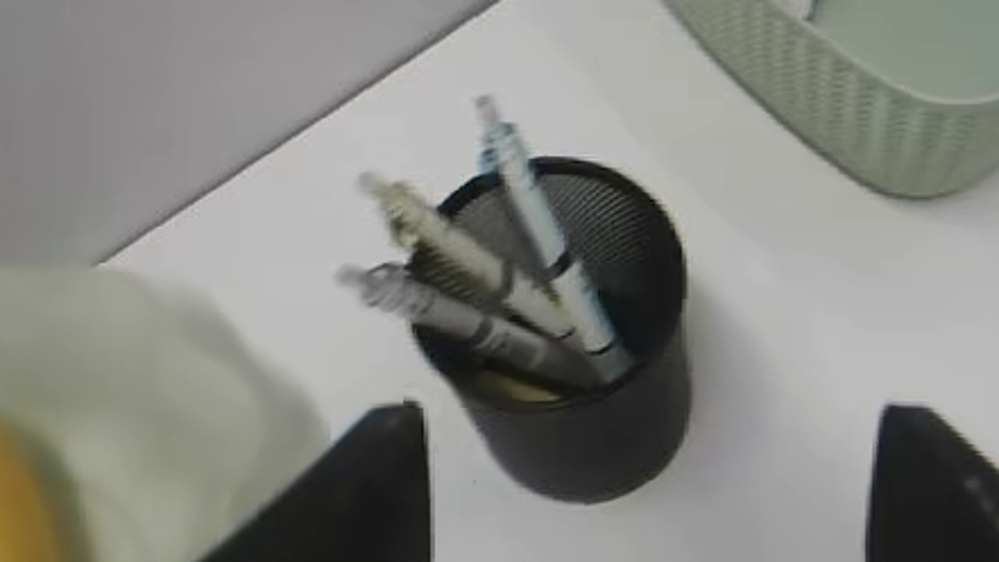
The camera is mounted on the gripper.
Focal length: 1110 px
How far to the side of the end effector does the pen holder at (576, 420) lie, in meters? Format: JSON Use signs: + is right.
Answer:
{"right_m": -0.016}
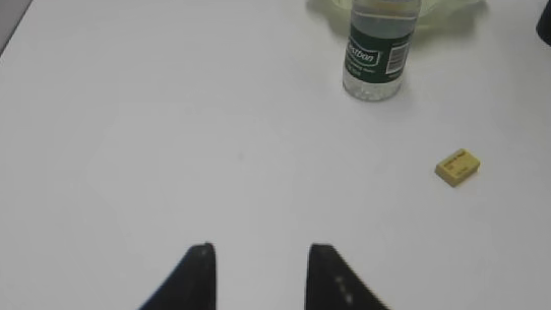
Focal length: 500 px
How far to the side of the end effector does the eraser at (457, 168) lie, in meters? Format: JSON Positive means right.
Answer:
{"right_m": 0.174}
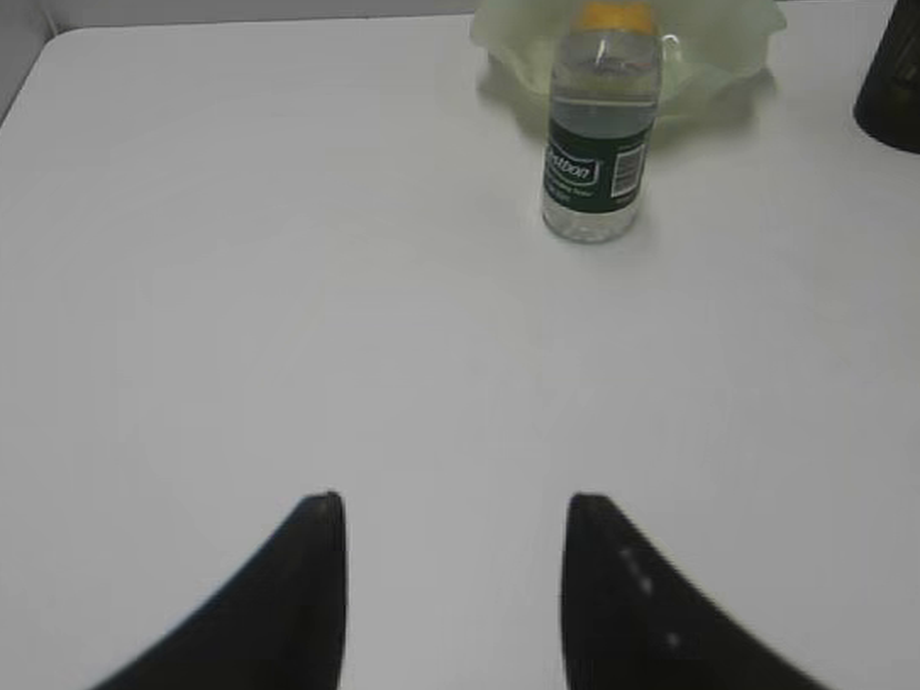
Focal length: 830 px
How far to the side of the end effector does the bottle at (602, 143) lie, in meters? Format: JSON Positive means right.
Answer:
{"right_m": 0.086}
